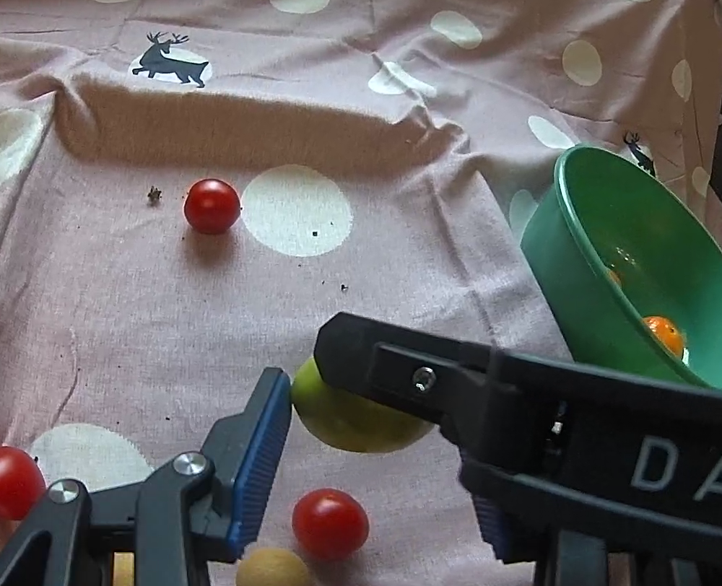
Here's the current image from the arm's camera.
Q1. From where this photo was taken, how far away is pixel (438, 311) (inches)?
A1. 9.0 in

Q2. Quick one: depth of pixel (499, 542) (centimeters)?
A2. 6.8 cm

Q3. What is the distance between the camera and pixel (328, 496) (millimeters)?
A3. 145 mm

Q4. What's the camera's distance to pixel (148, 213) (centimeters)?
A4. 21.3 cm

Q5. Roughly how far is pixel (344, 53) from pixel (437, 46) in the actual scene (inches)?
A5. 4.9 in

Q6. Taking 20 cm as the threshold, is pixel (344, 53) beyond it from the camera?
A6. Yes

